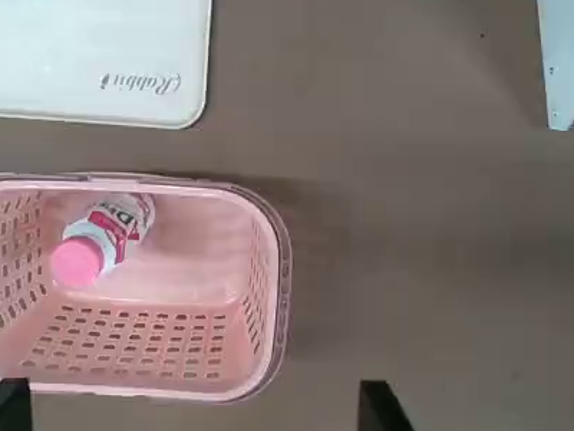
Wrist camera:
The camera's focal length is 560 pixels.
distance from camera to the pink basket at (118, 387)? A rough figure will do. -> 50 cm
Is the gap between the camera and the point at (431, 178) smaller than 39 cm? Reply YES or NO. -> NO
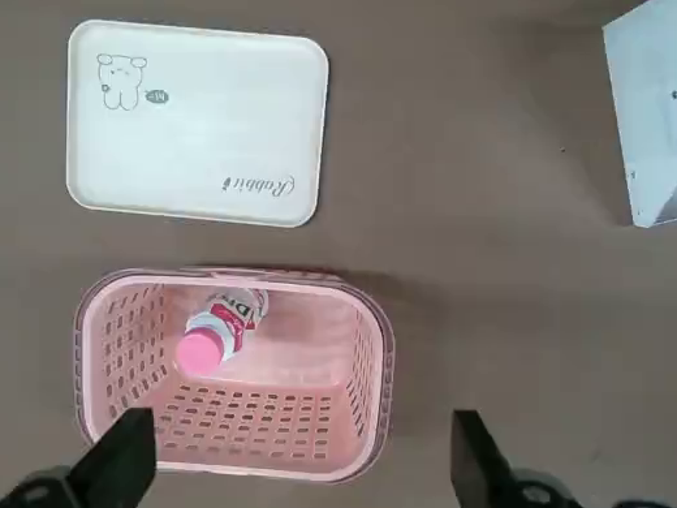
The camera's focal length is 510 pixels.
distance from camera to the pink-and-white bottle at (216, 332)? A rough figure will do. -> 45 cm
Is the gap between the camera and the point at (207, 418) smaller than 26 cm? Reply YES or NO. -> NO
